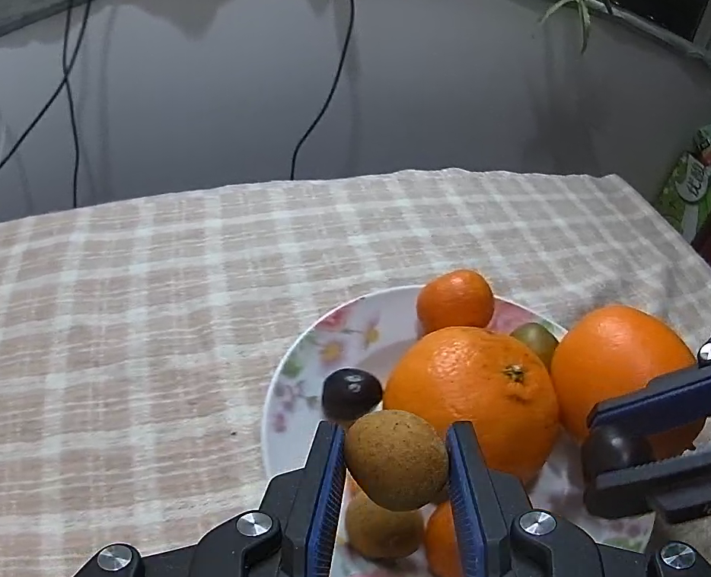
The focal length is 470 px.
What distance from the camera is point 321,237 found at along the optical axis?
1.046ft

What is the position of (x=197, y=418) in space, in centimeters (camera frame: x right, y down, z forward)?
(-7.6, 6.0, 20.8)

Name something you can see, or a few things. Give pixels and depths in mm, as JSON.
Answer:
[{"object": "green packet", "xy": [701, 174], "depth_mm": 674}, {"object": "floral plate", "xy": [295, 358], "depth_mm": 203}, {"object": "dark plum-like fruit", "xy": [616, 448], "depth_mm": 120}, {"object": "checked tablecloth", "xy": [62, 342], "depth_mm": 224}, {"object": "brown round fruit", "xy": [382, 529], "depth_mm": 141}]

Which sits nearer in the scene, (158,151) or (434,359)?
(434,359)

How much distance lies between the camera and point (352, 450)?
109 mm

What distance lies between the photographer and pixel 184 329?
0.805 feet

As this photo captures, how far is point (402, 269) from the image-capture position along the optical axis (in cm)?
30.7

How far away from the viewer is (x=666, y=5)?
4.109 feet

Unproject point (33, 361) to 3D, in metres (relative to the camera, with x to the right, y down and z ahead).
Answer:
(-0.179, 0.036, 0.212)

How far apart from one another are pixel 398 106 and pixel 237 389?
41.0cm

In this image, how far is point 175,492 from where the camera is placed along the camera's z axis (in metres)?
0.179

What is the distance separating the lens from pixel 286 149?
1.688 feet

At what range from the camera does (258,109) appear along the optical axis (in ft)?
1.540

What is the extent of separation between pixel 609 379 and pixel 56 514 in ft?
0.789

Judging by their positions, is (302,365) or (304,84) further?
(304,84)

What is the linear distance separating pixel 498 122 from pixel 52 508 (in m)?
0.613

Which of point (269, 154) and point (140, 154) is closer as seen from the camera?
point (140, 154)

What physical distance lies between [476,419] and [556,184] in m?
0.360
